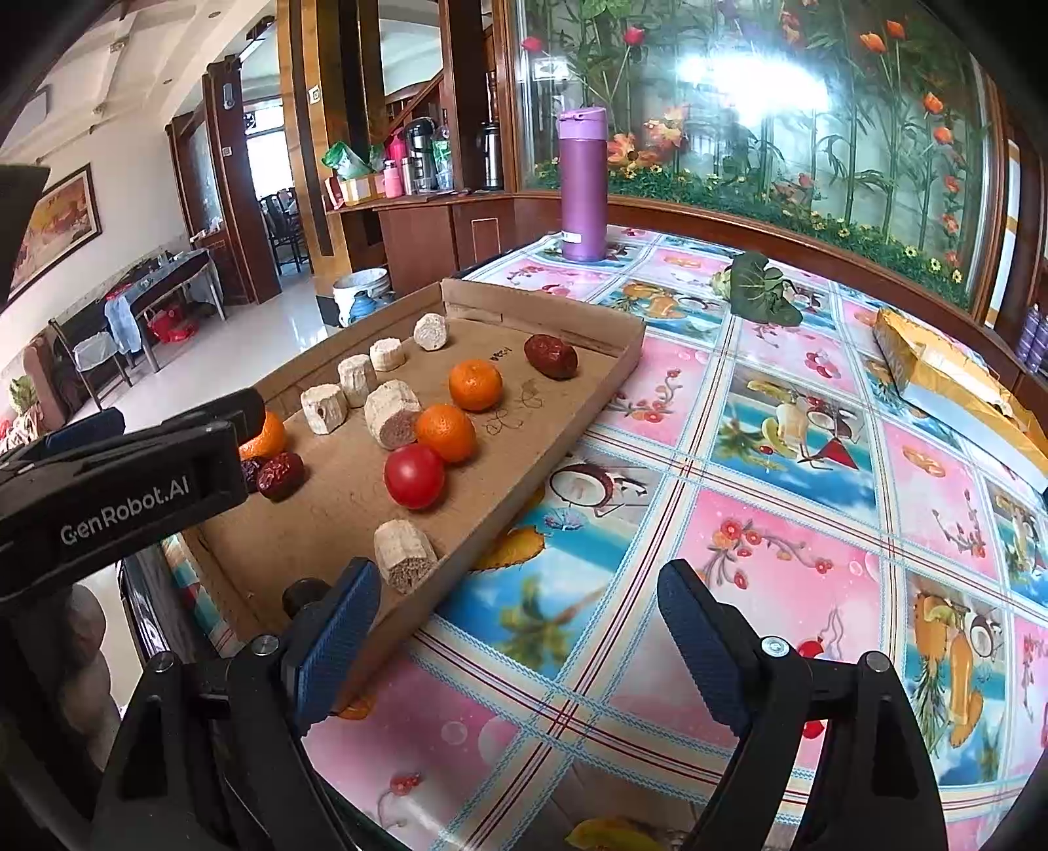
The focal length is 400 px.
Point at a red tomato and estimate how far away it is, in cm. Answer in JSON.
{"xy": [414, 476], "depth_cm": 18.1}
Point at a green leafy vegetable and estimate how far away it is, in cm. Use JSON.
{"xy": [760, 289], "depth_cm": 34.8}
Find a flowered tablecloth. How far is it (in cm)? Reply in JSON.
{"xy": [786, 459], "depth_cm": 21.2}
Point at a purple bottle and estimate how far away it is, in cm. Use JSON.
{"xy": [581, 187], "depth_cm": 42.8}
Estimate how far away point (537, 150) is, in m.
1.204
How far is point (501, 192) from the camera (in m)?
1.321
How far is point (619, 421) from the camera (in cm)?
24.5
